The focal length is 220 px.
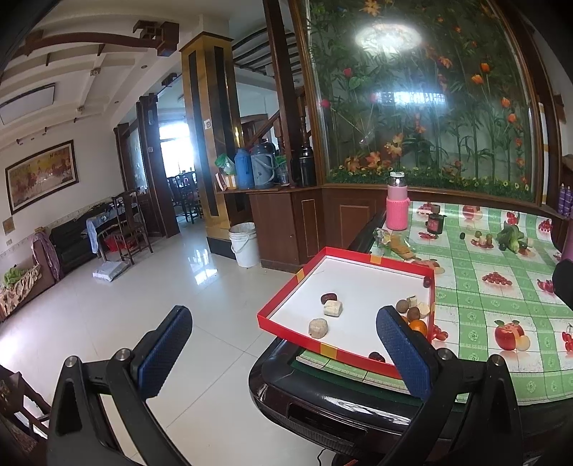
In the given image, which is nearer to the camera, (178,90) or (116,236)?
(116,236)

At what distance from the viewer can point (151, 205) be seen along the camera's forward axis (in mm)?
3282

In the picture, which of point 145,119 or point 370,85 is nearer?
point 370,85

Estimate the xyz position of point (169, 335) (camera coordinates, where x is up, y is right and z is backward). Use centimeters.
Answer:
(-3.9, -4.9, -7.9)

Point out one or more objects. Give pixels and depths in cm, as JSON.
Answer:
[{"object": "dark date", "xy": [328, 296], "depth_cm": 36.5}]

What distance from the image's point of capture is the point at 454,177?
113.0 centimetres

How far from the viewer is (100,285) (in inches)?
80.07

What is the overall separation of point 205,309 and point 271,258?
0.745m

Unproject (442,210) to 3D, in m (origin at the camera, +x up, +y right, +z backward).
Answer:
(0.121, 0.592, -0.666)

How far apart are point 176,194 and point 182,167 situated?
3.067ft

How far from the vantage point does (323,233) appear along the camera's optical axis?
1780 mm

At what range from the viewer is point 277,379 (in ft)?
0.825

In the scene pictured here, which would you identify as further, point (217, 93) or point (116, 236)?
point (116, 236)

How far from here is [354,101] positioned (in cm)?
129.0

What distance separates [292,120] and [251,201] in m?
0.762

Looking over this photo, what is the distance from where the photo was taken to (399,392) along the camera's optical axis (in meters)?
0.197

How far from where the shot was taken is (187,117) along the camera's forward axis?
1.943 meters

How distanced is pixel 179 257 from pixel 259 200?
4.799 ft
